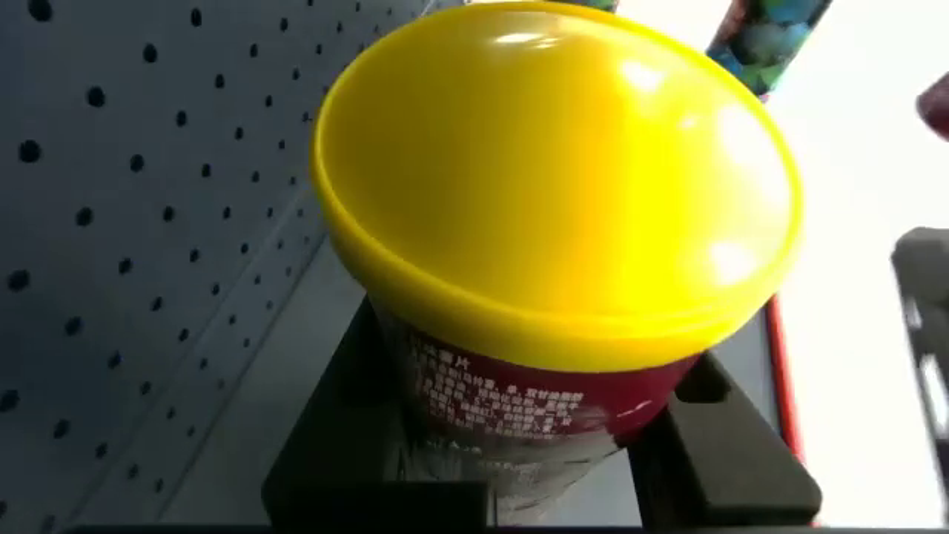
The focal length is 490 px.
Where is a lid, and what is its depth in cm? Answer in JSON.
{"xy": [555, 168], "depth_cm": 5.8}
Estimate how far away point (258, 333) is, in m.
0.257
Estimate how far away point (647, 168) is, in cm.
6.1
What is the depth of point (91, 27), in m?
0.137
